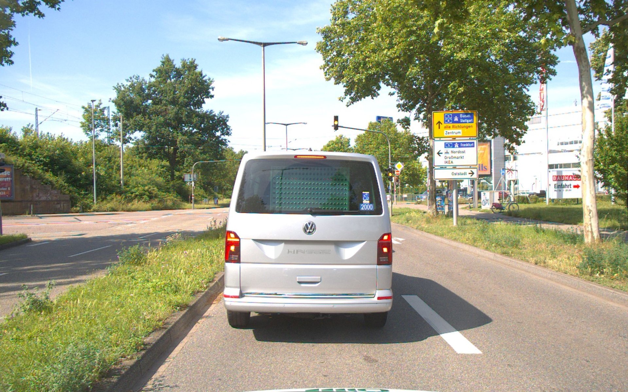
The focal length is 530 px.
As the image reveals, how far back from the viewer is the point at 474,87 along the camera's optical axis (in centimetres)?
2345

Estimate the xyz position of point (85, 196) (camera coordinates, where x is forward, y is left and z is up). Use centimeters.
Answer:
(5140, 2277, -35)

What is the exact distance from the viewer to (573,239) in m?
15.4

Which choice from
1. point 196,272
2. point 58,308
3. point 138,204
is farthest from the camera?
point 138,204

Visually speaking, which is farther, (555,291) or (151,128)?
(151,128)

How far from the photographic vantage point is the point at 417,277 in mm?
9907

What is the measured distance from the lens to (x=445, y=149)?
2346cm

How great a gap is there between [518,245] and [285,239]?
33.3ft

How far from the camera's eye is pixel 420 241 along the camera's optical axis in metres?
18.0

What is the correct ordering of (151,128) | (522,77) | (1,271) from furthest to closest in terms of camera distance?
(151,128) > (522,77) > (1,271)

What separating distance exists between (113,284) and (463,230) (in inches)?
588

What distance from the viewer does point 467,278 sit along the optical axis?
986cm

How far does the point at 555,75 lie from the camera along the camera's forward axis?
2521 centimetres

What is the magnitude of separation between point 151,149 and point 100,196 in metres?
27.8

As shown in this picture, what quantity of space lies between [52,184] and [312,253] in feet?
161

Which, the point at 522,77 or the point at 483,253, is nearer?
the point at 483,253

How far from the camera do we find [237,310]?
5.28 metres

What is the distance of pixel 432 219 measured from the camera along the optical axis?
26624 mm

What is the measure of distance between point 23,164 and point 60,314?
47.4 metres

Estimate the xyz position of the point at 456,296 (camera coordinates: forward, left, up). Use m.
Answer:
(8.10, -2.11, -1.52)

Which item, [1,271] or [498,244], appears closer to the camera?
[1,271]

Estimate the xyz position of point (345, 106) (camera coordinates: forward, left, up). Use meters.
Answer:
(25.81, -1.31, 4.05)

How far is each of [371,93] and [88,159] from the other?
4254 centimetres
